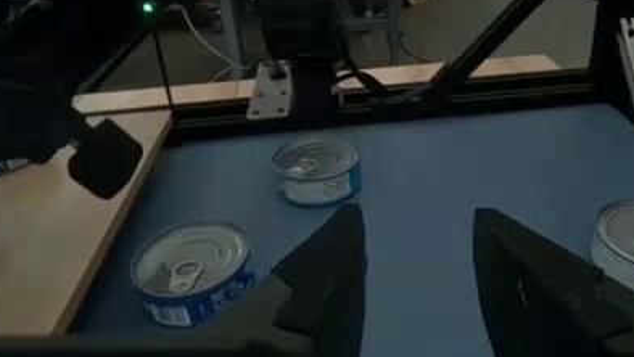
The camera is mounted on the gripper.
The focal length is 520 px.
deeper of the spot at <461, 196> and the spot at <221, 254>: the spot at <461, 196>
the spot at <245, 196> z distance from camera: 51.5 cm
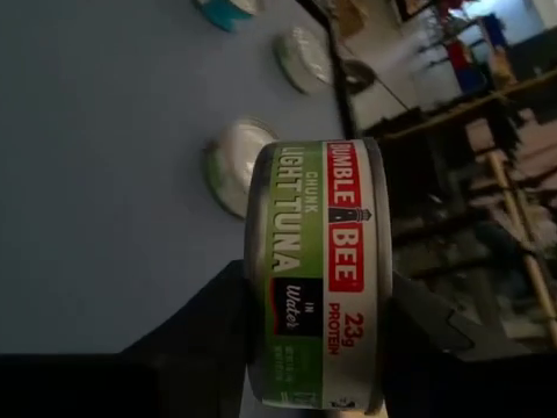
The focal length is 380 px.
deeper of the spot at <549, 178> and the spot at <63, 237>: the spot at <549, 178>
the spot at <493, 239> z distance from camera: 245.7 cm
